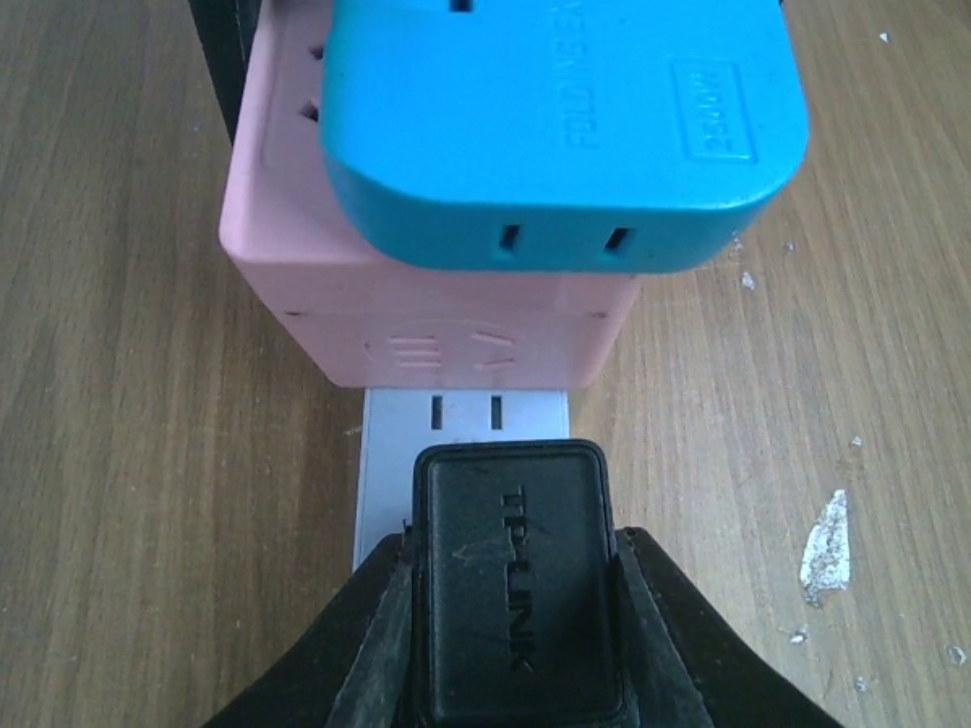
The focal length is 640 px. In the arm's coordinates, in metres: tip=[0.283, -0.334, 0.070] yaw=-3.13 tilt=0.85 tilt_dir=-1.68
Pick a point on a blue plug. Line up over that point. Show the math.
Blue plug: pixel (538, 111)
Spot straight below the gripper: (521, 573)
Error right in the picture ≈ -0.003 m
Error up in the picture ≈ 0.046 m
Picture right, in the arm's axes = (cos(yaw), sin(yaw)) = (cos(-3.13), sin(-3.13)) = (-1.000, -0.012)
Picture up, in the arm's axes = (-sin(yaw), cos(yaw)) = (0.012, -1.000)
Move = error right * picture right + error up * picture up = -0.003 * (-1.000, -0.012) + 0.046 * (0.012, -1.000) = (0.004, -0.046) m
New position = tip + move = (0.283, -0.334) + (0.004, -0.046) = (0.287, -0.380) m
Distance to move = sqrt(0.004^2 + (-0.046)^2) = 0.046 m
Lined up to begin with (within 0.02 m)? 0.046 >= 0.02, so no
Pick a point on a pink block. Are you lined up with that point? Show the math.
Pink block: pixel (383, 323)
Spot straight below the gripper: (521, 573)
Error right in the picture ≈ -0.023 m
Error up in the picture ≈ 0.038 m
Picture right, in the arm's axes = (cos(yaw), sin(yaw)) = (cos(-3.13), sin(-3.13)) = (-1.000, -0.012)
Picture up, in the arm's axes = (-sin(yaw), cos(yaw)) = (0.012, -1.000)
Move = error right * picture right + error up * picture up = -0.023 * (-1.000, -0.012) + 0.038 * (0.012, -1.000) = (0.023, -0.038) m
New position = tip + move = (0.283, -0.334) + (0.023, -0.038) = (0.306, -0.372) m
Distance to move = sqrt(0.023^2 + (-0.038)^2) = 0.044 m
Lined up (within 0.02 m)? 0.044 >= 0.02, so no
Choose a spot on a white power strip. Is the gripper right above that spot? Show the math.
White power strip: pixel (406, 420)
Spot straight below the gripper: (521, 573)
Error right in the picture ≈ -0.021 m
Error up in the picture ≈ 0.032 m
Picture right, in the arm's axes = (cos(yaw), sin(yaw)) = (cos(-3.13), sin(-3.13)) = (-1.000, -0.012)
Picture up, in the arm's axes = (-sin(yaw), cos(yaw)) = (0.012, -1.000)
Move = error right * picture right + error up * picture up = -0.021 * (-1.000, -0.012) + 0.032 * (0.012, -1.000) = (0.021, -0.032) m
New position = tip + move = (0.283, -0.334) + (0.021, -0.032) = (0.304, -0.366) m
Distance to move = sqrt(0.021^2 + (-0.032)^2) = 0.038 m
Lined up (within 0.02 m)? 0.038 >= 0.02, so no
